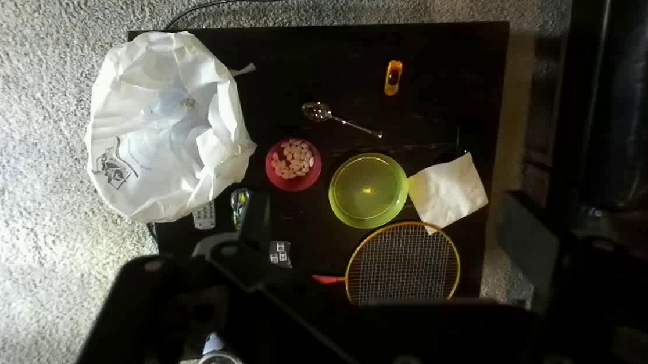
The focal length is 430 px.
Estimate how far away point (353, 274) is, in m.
1.07
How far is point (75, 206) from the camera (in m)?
1.37
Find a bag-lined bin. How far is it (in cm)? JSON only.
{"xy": [114, 96], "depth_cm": 78.2}
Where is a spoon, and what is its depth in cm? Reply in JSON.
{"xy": [322, 114], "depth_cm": 92.7}
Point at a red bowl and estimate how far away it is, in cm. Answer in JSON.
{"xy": [294, 186], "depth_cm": 96.8}
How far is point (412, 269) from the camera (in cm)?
107.7
